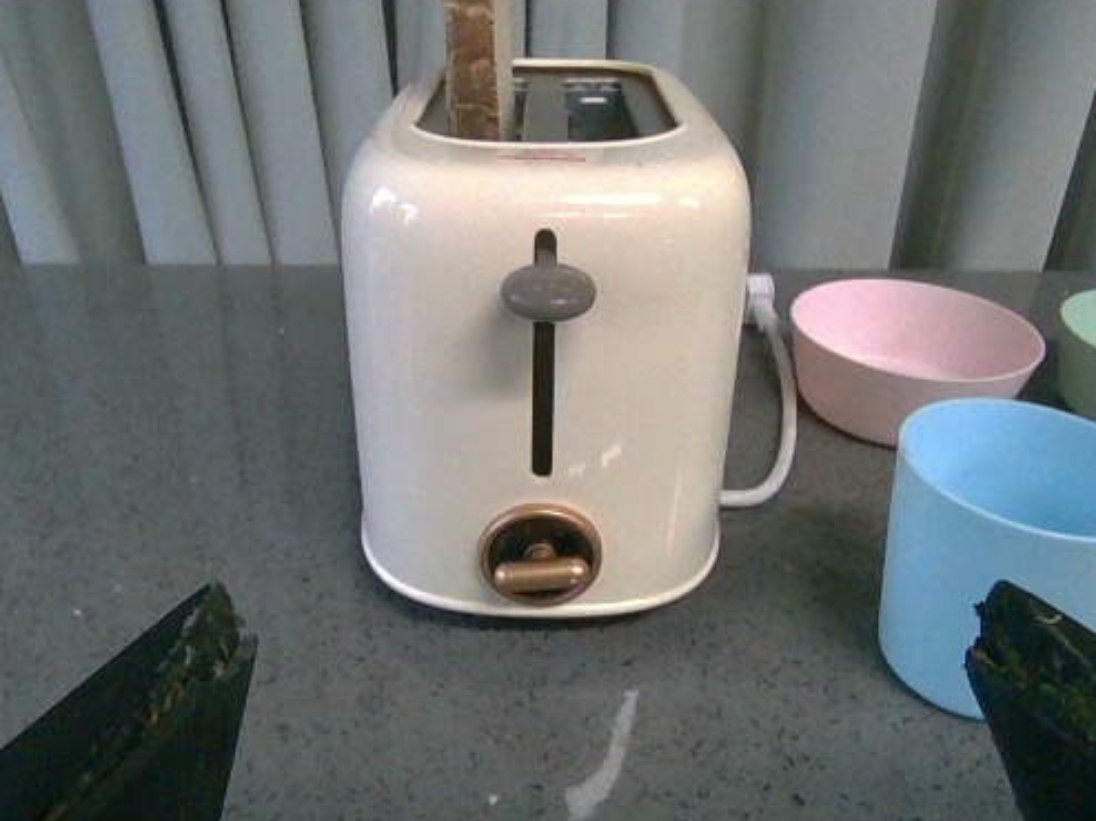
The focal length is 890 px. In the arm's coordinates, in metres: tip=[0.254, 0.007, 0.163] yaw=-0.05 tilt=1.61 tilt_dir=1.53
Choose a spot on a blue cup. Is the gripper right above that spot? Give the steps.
Blue cup: at (1030, 495)
Going straight down, the gripper lands: below the picture
Error right in the picture: about 0.168 m
Error up in the picture: about 0.171 m
Picture right, in the arm's axes = (cos(yaw), sin(yaw)) = (cos(-0.05), sin(-0.05)) = (0.999, -0.050)
Picture up, in the arm's axes = (-sin(yaw), cos(yaw)) = (0.050, 0.999)
Move = error right * picture right + error up * picture up = 0.168 * (0.999, -0.050) + 0.171 * (0.050, 0.999) = (0.176, 0.162) m
New position = tip + move = (0.254, 0.007) + (0.176, 0.162) = (0.430, 0.169) m
Length of the move = sqrt(0.176^2 + 0.162^2) = 0.239 m
Lined up (within 0.02 m)? 0.239 >= 0.02, so no
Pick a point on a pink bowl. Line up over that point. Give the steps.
Pink bowl: at (886, 347)
Going straight down, the gripper lands: below the picture
Error right in the picture: about 0.199 m
Error up in the picture: about 0.368 m
Picture right, in the arm's axes = (cos(yaw), sin(yaw)) = (cos(-0.05), sin(-0.05)) = (0.999, -0.050)
Picture up, in the arm's axes = (-sin(yaw), cos(yaw)) = (0.050, 0.999)
Move = error right * picture right + error up * picture up = 0.199 * (0.999, -0.050) + 0.368 * (0.050, 0.999) = (0.217, 0.358) m
New position = tip + move = (0.254, 0.007) + (0.217, 0.358) = (0.471, 0.365) m
Length of the move = sqrt(0.217^2 + 0.358^2) = 0.419 m
Lined up before moving (within 0.02 m)? 0.419 >= 0.02, so no
